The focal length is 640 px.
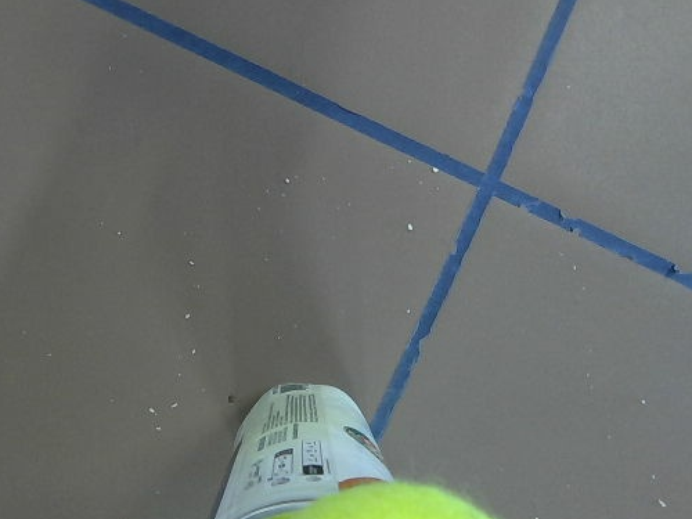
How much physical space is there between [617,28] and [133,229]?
316 millimetres

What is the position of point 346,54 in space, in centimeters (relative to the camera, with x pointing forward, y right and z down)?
(38.4, 0.0, -12.2)

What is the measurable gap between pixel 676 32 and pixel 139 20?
32.5 centimetres

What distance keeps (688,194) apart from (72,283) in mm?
375

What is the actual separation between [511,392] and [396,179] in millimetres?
147

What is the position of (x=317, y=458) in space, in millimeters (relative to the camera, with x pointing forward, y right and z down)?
(229, -10, 71)

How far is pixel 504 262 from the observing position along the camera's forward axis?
0.390m

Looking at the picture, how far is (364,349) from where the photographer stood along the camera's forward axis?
38.4 centimetres

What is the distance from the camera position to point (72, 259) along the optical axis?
0.372 meters

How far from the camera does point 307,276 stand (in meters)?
0.382

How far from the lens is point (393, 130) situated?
38.6 cm

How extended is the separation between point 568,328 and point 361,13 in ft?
0.746

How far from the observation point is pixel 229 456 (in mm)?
380

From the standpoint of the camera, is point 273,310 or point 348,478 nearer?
point 348,478

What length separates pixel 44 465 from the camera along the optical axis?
37.1 centimetres

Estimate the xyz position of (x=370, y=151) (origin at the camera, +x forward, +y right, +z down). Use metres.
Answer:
(0.385, 0.014, -0.064)

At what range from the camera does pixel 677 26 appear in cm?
39.8

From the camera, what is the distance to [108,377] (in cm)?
37.4

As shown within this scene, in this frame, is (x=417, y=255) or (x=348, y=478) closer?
(x=348, y=478)
